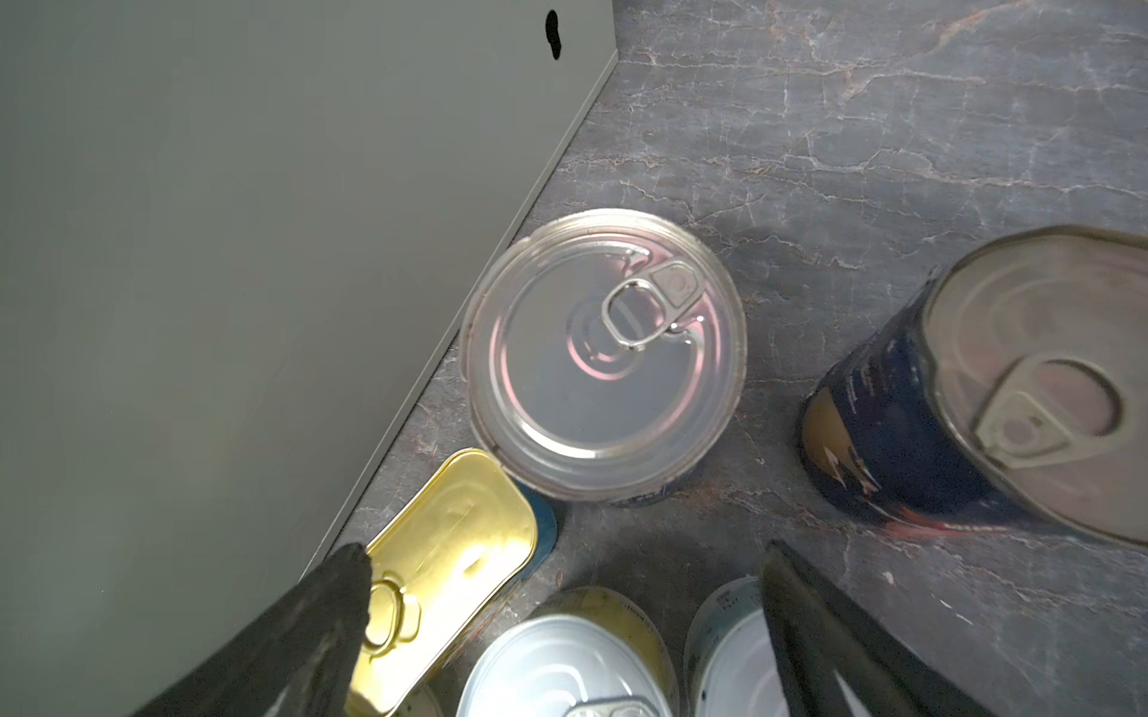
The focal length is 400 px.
width of the canned foods near <605, 353> in scene - 8 cm
foreground pick, the gold tin near <448, 558> vs the navy can near <870, 423> - the navy can
the canned foods near <605, 353> distance to camera - 12 cm
